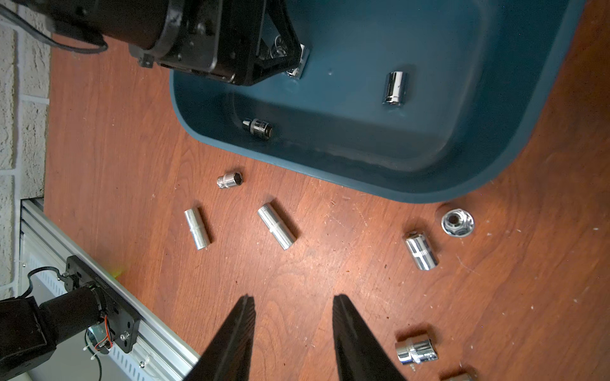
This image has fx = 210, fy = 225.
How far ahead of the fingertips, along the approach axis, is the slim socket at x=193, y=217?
Estimated 0.153 m.
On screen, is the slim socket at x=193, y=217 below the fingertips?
No.
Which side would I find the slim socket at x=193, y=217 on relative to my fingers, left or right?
left
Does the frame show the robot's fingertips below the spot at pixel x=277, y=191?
Yes.
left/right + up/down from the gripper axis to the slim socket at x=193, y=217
It's 0.127 m left and 0.057 m down in the gripper's frame.
